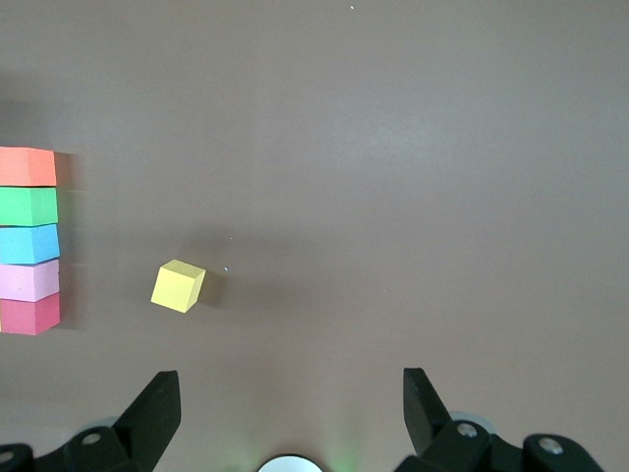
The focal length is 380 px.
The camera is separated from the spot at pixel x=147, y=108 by 63 centimetres.
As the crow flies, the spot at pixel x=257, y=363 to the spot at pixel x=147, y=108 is 48 centimetres.
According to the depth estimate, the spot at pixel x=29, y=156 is 60 centimetres from the camera.
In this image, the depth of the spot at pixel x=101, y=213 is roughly 66 centimetres.
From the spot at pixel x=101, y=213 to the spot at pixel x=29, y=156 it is 13 centimetres.
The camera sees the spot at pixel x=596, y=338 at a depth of 67 centimetres.
